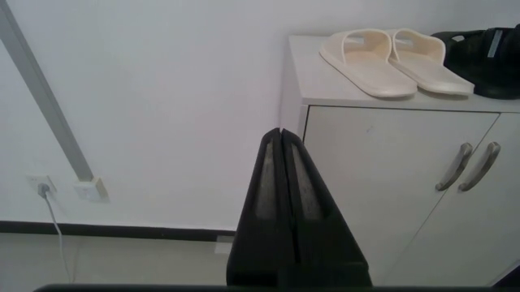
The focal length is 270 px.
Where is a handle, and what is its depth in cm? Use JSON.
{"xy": [461, 161], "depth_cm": 31.3}
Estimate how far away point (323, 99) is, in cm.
26.7
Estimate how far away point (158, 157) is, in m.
0.61
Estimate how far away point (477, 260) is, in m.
0.47
